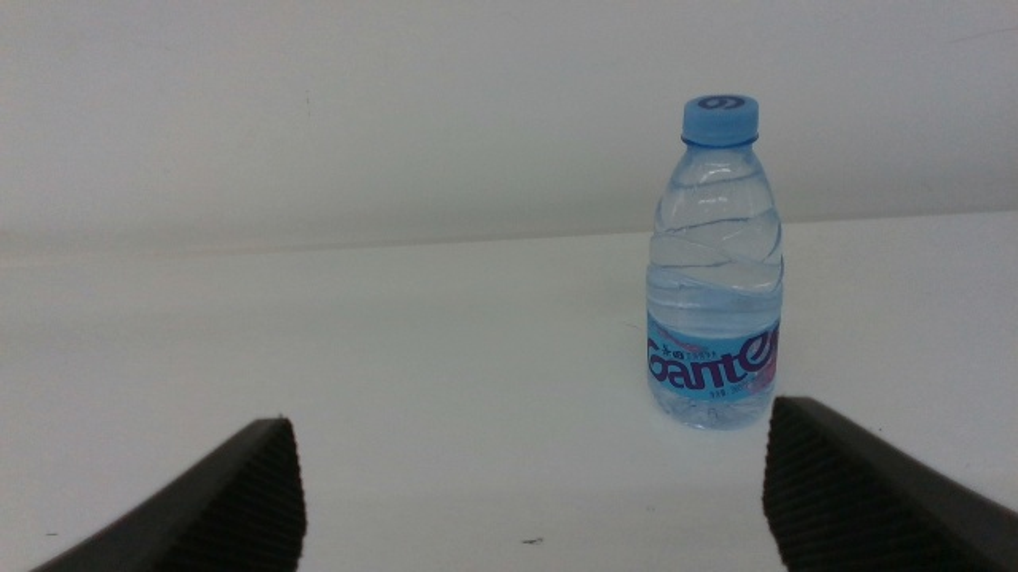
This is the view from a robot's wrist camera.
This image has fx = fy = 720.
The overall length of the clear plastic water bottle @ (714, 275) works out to 0.158 m.
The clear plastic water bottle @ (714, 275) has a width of 0.059 m.
